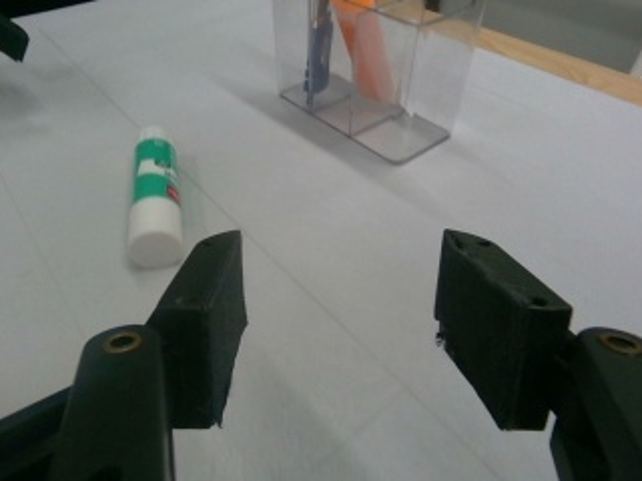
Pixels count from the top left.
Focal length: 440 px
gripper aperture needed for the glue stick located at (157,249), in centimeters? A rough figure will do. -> 2 centimeters
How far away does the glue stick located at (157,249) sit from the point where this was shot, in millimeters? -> 207 millimeters
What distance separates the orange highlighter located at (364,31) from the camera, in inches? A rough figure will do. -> 9 inches
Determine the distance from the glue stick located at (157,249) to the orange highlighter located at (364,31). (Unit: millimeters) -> 161 millimeters
